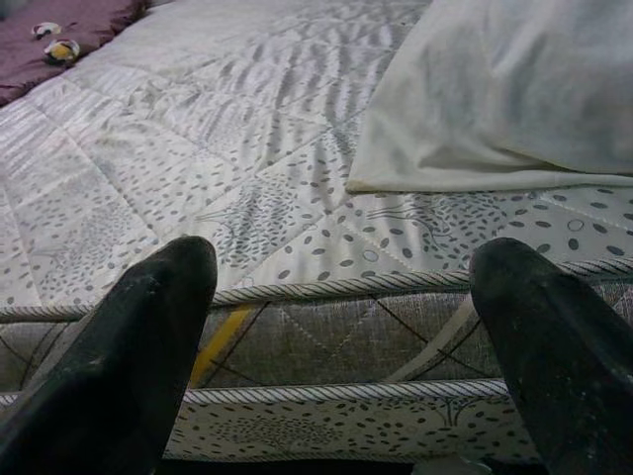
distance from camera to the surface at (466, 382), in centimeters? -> About 25.0 cm.
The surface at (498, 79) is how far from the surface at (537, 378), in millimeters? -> 241 mm
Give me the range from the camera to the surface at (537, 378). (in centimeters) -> Looks like 7.2 cm.
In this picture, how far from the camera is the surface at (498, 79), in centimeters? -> That's 26.0 cm.
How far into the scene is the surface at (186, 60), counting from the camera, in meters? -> Roughly 0.746 m.
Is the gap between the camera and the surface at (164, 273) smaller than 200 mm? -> Yep.
